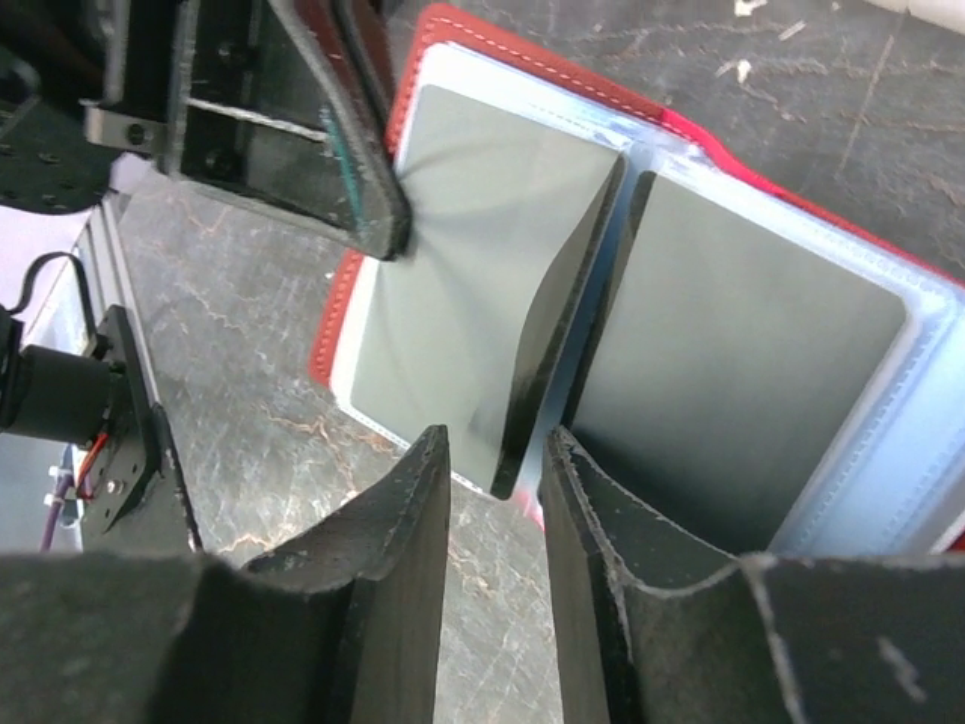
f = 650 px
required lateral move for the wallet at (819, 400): right
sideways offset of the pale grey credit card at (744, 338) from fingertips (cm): right by 4
